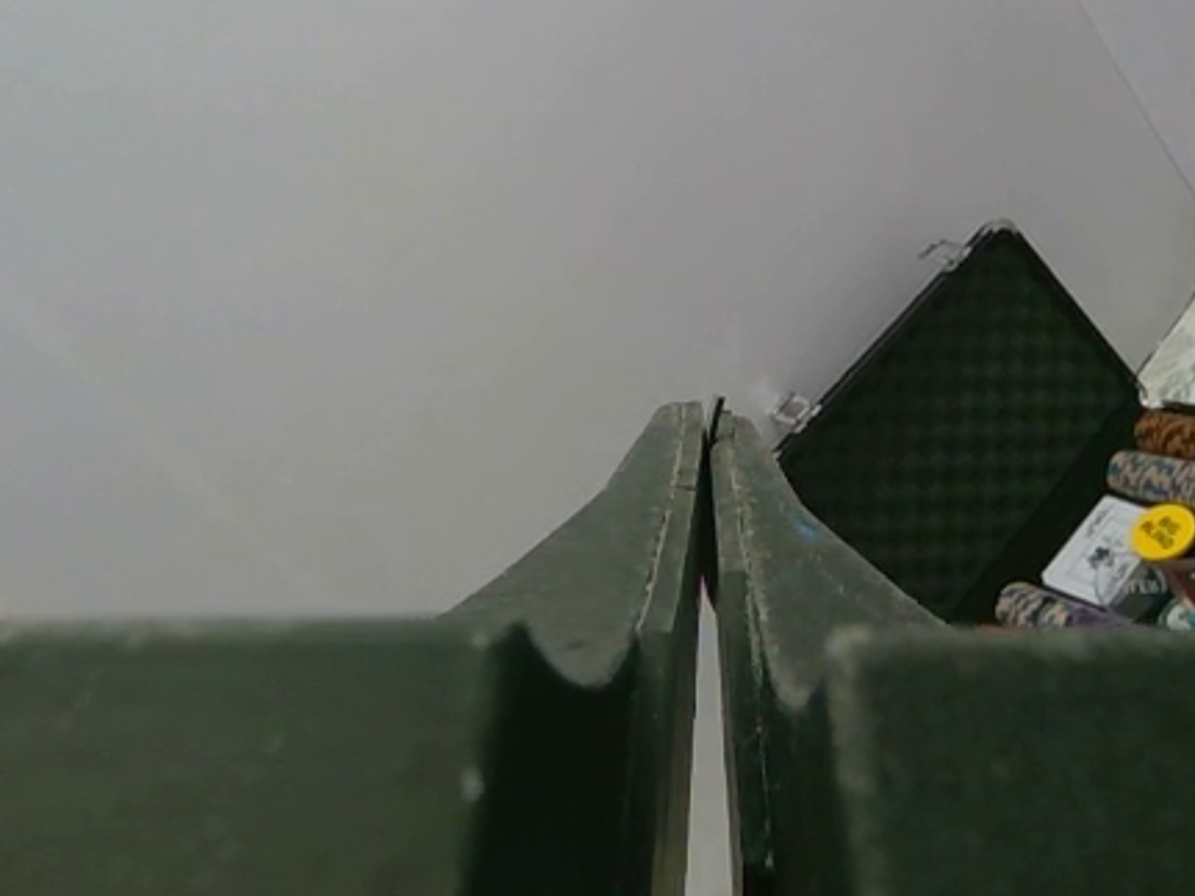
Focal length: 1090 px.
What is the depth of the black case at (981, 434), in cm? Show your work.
Real size ≈ 22.5 cm
Endpoints: (879, 338), (1077, 524)
Apparent size = sqrt((1077 - 879)^2 + (524 - 338)^2) = 272 px
Depth = focal length * real size / apparent size = 1090 * 22.5 / 272 = 90.2 cm
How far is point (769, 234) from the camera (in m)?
0.84
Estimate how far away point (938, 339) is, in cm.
85.9
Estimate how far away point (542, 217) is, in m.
0.76
